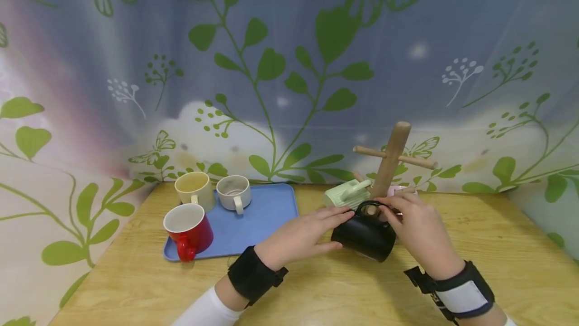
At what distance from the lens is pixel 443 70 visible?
377mm

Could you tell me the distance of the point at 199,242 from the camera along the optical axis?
0.484 meters

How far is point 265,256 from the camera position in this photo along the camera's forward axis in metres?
0.329

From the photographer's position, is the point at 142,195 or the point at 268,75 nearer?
the point at 268,75

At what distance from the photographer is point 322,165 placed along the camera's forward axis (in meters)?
0.560

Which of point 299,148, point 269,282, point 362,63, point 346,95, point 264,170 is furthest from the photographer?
point 264,170

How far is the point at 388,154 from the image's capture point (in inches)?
14.87

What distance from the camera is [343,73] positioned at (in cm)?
39.2

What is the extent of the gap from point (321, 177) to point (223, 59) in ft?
1.211

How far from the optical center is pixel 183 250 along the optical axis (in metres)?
0.429

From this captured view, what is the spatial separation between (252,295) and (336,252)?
0.221m

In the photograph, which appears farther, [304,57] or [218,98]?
[218,98]

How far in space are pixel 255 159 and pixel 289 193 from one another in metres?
0.150

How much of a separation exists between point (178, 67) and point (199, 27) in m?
0.097

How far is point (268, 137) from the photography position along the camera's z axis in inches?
20.13

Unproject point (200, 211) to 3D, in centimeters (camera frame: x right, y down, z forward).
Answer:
(-18.3, 11.1, 47.0)

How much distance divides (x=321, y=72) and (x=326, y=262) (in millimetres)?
410

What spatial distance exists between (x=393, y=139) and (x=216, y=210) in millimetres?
459

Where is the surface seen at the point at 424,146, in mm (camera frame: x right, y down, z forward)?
(285, -39, 483)

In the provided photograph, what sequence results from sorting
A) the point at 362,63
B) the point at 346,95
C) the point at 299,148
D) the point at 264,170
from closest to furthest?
the point at 362,63
the point at 346,95
the point at 299,148
the point at 264,170

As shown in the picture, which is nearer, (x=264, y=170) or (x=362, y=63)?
(x=362, y=63)

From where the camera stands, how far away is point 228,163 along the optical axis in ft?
1.995

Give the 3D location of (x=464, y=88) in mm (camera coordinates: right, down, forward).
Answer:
(302, -143, 393)
